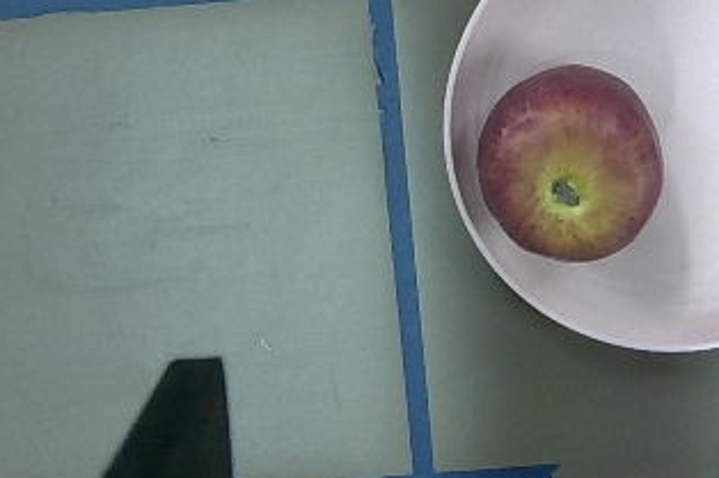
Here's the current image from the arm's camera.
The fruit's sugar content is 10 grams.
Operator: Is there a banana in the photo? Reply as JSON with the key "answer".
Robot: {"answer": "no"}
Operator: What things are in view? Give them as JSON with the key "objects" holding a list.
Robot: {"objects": ["apple", "white bowl", "blue tape", "greenish-grey surface", "dark gripper finger"]}
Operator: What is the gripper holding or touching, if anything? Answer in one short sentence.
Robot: The gripper doesn't appear to be holding anything.
Operator: How wide is the apple at (569,163) from the gripper's point of view in meters? Answer in a sentence.
Robot: I'd estimate 0.068 meters.
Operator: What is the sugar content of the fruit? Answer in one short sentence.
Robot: The fruit's sugar content is 10 grams.
